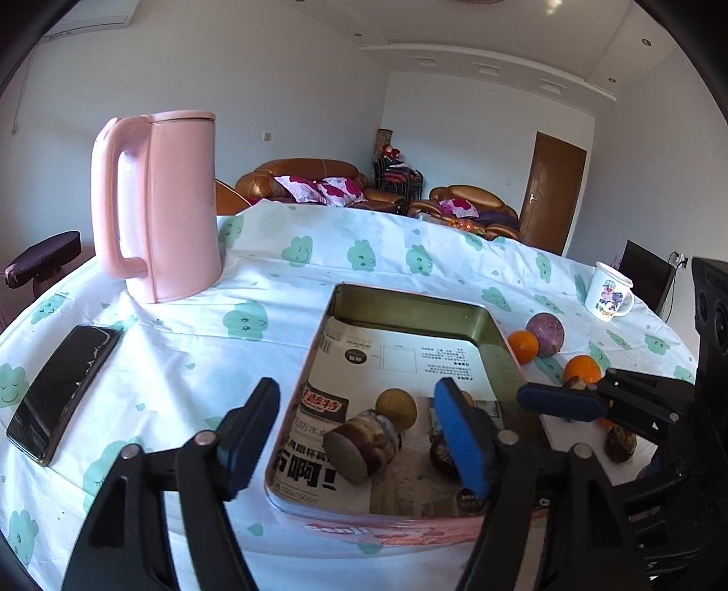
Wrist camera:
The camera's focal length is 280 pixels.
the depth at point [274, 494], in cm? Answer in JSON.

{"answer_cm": 8.7}

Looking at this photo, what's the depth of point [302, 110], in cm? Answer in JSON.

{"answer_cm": 259.3}

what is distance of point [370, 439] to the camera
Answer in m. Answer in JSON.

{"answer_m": 0.130}

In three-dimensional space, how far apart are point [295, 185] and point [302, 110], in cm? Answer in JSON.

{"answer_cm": 122.6}

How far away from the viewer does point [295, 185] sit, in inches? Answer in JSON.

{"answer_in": 91.5}

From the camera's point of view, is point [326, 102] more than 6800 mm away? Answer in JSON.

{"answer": false}

